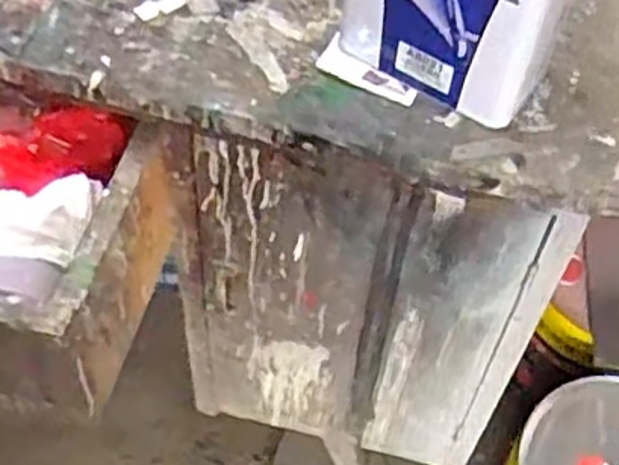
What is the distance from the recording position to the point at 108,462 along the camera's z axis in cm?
144.5

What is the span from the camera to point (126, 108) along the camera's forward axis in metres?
0.75

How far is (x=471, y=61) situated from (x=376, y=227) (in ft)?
0.62

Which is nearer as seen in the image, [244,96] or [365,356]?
[244,96]

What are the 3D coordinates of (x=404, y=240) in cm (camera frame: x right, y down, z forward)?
(8.7, 0.7, 80.7)

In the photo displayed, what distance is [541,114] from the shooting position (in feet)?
2.41

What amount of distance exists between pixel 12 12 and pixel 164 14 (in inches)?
4.77

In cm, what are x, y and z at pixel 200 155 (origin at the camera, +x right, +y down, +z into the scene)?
(-9.5, -6.8, 80.4)

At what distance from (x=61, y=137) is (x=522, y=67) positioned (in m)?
0.43

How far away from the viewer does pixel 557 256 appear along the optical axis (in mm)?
780

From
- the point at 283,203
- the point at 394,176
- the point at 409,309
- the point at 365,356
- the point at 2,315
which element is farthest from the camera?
the point at 365,356

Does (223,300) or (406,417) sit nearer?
(223,300)

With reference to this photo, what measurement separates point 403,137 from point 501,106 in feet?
0.28

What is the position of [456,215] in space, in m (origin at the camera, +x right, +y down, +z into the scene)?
(0.132, -0.015, 0.790)

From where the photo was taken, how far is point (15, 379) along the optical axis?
76.0 centimetres

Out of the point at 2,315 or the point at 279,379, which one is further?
the point at 279,379

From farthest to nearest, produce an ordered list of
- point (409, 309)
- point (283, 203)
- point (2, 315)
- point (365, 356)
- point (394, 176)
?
point (365, 356), point (409, 309), point (283, 203), point (394, 176), point (2, 315)

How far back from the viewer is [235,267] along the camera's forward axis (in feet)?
3.09

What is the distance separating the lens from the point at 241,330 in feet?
3.48

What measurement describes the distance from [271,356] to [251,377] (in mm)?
71

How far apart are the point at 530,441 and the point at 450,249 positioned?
0.46 metres

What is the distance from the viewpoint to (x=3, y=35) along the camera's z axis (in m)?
0.75

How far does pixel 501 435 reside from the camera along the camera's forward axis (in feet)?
4.64
